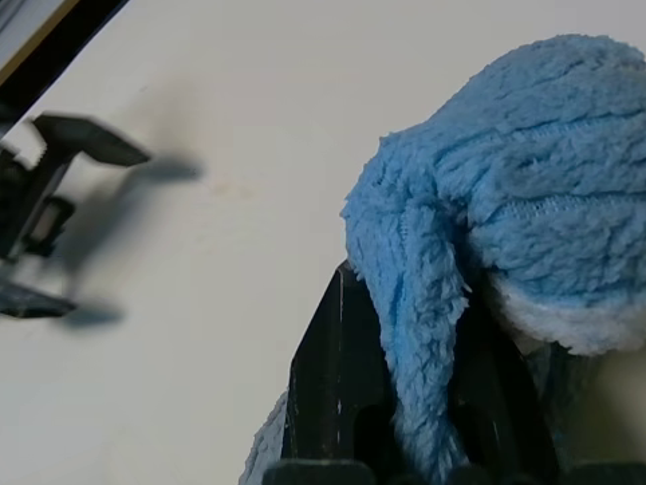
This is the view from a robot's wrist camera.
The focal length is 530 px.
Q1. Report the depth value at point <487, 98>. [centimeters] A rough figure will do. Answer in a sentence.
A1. In camera coordinates, point <487, 98> has a depth of 9 centimeters.

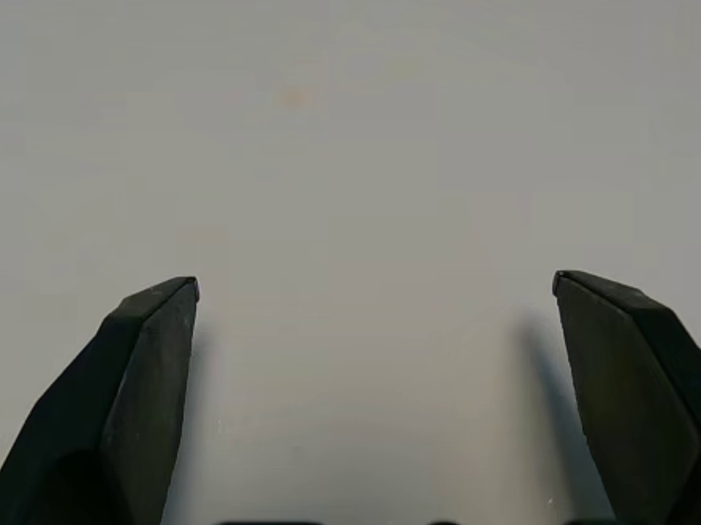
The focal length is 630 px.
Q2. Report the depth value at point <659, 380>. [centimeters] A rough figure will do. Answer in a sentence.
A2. In camera coordinates, point <659, 380> has a depth of 9 centimeters.

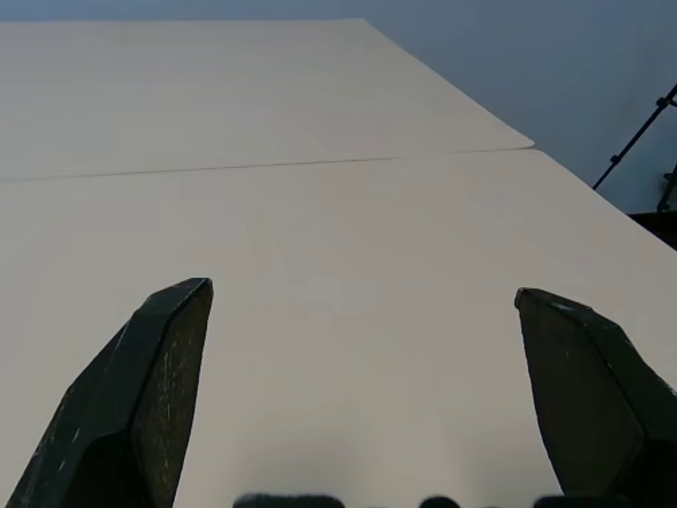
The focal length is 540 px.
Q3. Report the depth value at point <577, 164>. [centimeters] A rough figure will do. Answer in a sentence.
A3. In camera coordinates, point <577, 164> has a depth of 159 centimeters.

